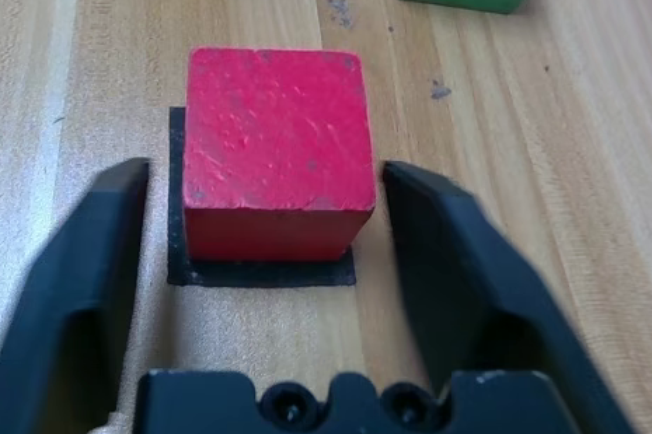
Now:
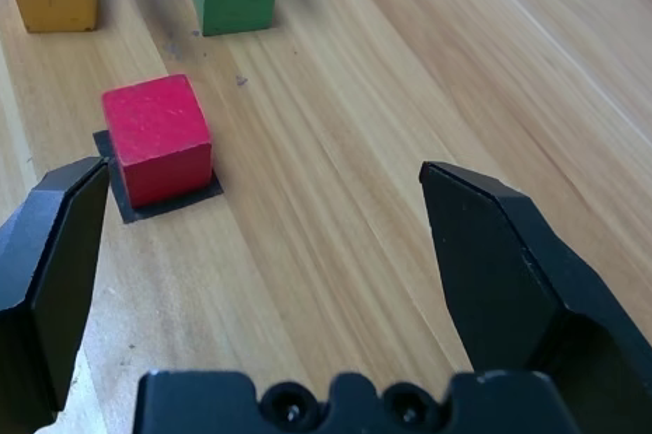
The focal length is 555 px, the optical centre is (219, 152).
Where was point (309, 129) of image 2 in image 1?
[540, 214]
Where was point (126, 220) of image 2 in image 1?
[175, 278]
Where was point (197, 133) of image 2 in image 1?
[349, 182]
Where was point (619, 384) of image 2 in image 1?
on the gripper
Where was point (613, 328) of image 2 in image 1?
on the gripper
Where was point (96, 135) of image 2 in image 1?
[173, 111]
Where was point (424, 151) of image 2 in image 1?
out of view
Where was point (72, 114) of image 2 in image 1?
[150, 64]
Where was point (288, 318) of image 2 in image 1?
out of view
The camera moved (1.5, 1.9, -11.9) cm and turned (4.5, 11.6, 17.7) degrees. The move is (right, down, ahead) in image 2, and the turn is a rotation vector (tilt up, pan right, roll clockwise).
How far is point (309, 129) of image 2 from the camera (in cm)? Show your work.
Same point in image 1: (540, 214)
Lens distortion: small
Without the rotation = (540, 214) rotated by (-4.5, -11.6, -17.7) degrees = (416, 174)
Shift in x = 416 − 309 = 107 px
Pixels from centre = 416 − 219 = 197 px
Depth = (focal length × move right − pixels from centre × move ahead) / shift = (555 × 1.5 − 197 × (-11.9)) / 107 = (832.5 − (-2344.3)) / 107 = 3176.8 / 107 = 29.7 cm
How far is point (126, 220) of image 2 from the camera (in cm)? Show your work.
Same point in image 1: (175, 278)
Lens distortion: small
Without the rotation = (175, 278) rotated by (-4.5, -11.6, -17.7) degrees = (108, 355)
Shift in y = 355 − 220 = 135 px
Pixels from centre = 355 − 152 = 203 px
Depth = (focal length × move down − pixels from centre × move ahead) / shift = (555 × 1.9 − 203 × (-11.9)) / 135 = (1054.5 − (-2415.7)) / 135 = 3470.2 / 135 = 25.7 cm
